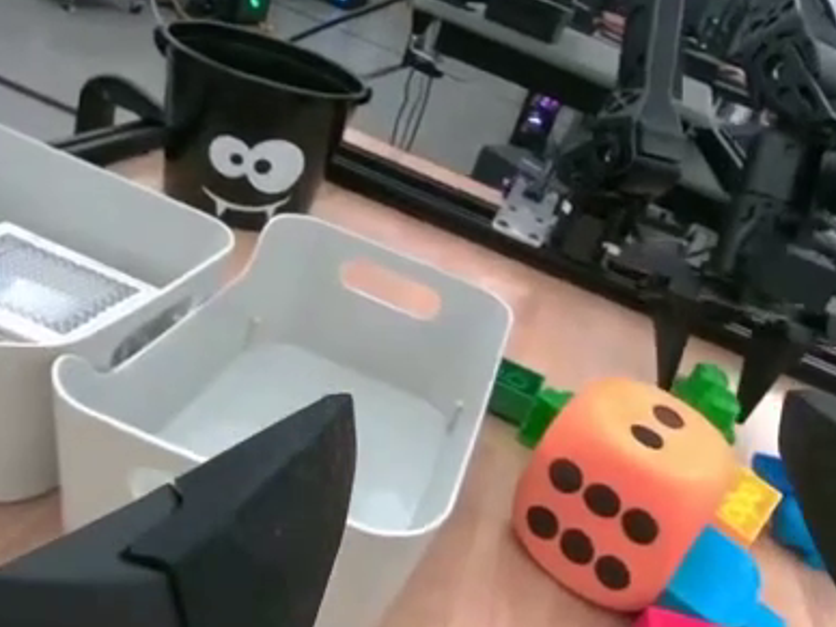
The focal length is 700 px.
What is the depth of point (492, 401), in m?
0.430
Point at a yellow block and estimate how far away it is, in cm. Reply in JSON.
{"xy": [748, 503], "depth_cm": 40.8}
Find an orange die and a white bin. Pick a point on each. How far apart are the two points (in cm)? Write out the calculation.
Orange die: at (630, 470), depth ≈ 29.9 cm
White bin: at (313, 330), depth ≈ 40.3 cm
Difference across the image ≈ 17.2 cm
Depth difference = 40.3 - 29.9 = 10.4 cm
Distance = √(difference across the image² + depth difference²) = √(17.2² + 10.4²) = 20.1 cm
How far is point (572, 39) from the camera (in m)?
1.080
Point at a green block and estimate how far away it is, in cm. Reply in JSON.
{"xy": [712, 375], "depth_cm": 49.6}
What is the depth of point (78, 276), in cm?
32.8
